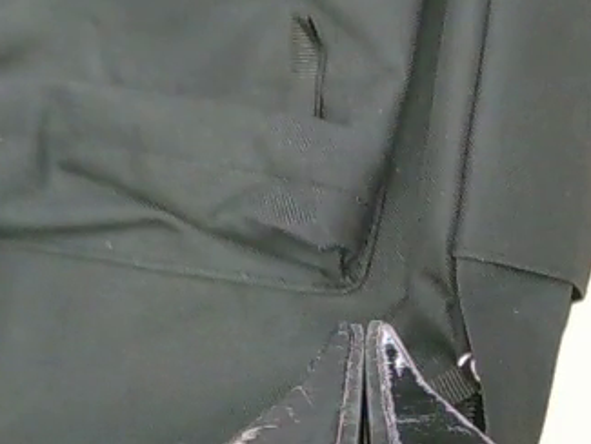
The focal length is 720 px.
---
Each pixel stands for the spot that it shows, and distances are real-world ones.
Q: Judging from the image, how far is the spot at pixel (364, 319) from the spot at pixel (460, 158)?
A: 6.0 centimeters
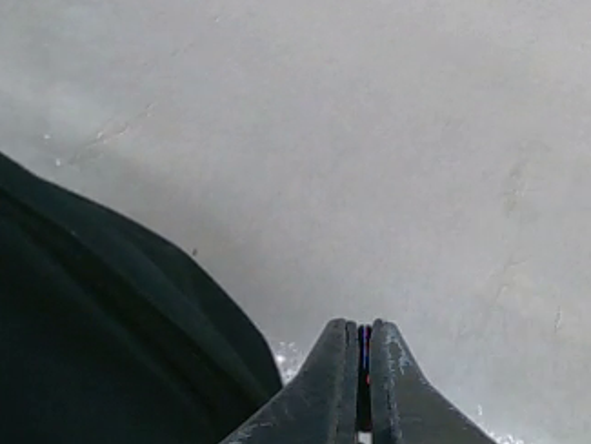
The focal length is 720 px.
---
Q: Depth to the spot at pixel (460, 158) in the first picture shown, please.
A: 22.2 centimeters
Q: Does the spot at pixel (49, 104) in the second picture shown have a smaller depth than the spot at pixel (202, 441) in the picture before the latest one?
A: no
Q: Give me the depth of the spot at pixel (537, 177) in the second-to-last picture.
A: 22.2 centimeters
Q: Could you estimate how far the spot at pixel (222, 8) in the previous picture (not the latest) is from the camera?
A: 25.9 centimeters
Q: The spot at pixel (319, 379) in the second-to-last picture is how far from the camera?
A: 10.7 centimeters
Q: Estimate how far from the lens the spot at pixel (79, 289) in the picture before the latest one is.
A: 27.0 centimeters
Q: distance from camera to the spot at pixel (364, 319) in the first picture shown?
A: 23.3 centimeters
